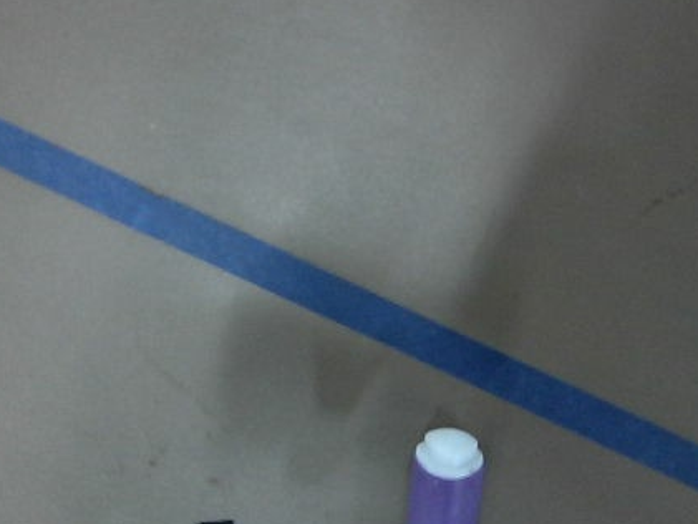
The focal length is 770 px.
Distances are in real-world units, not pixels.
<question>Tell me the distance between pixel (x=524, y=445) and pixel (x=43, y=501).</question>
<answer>4.6 inches</answer>
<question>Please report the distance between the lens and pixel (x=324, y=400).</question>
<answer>7.1 inches</answer>
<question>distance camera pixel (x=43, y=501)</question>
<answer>7.7 inches</answer>
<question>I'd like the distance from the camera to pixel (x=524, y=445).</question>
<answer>6.9 inches</answer>
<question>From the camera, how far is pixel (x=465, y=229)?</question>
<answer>6.5 inches</answer>
